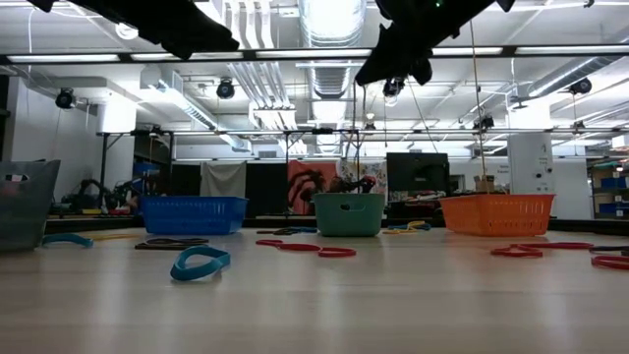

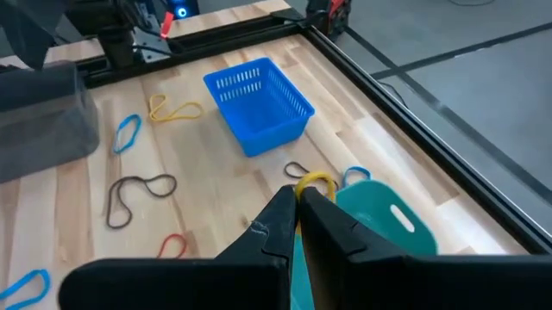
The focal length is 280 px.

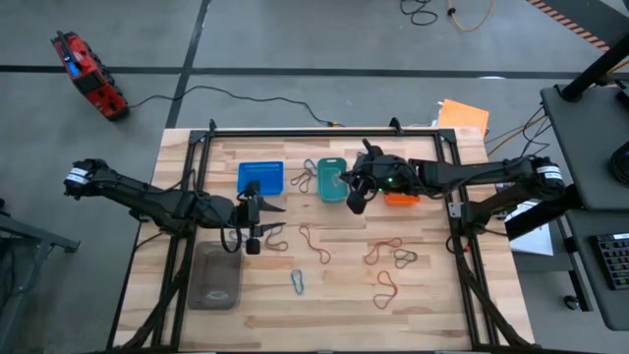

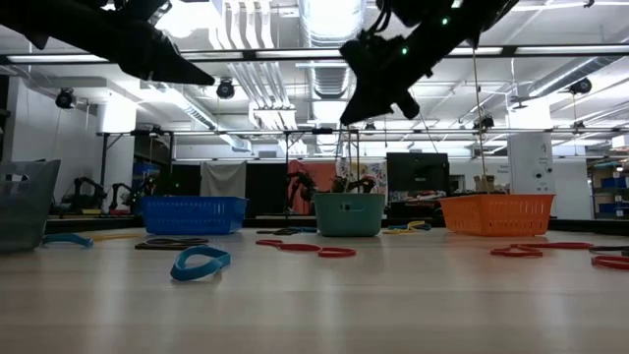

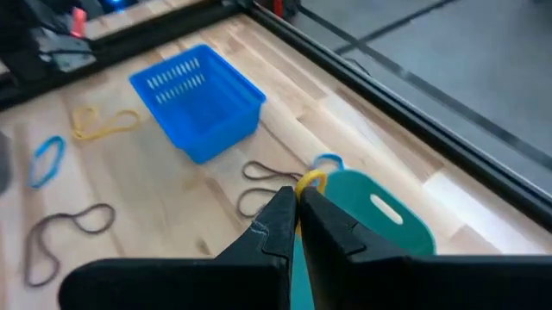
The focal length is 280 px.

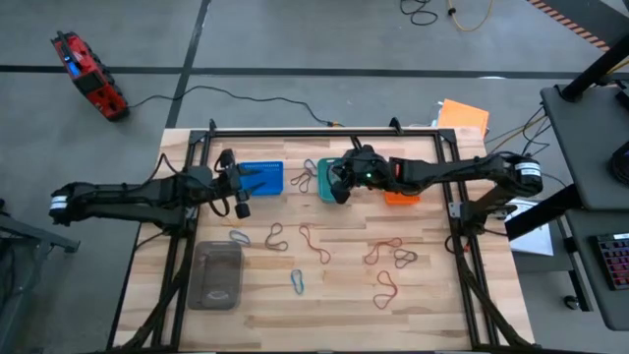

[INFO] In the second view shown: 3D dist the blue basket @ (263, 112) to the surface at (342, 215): 391 mm.
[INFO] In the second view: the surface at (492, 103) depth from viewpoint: 1671 mm.
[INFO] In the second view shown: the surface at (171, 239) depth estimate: 328 mm.
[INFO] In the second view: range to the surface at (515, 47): 2043 mm.
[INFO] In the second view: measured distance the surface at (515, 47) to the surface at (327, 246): 2763 mm.
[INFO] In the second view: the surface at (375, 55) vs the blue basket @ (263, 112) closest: The blue basket @ (263, 112).
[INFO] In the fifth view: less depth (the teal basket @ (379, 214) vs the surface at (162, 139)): The teal basket @ (379, 214).
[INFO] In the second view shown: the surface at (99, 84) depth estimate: 509 mm.
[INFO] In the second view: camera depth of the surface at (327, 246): 71 mm.
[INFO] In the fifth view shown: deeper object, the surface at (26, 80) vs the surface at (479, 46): The surface at (479, 46).
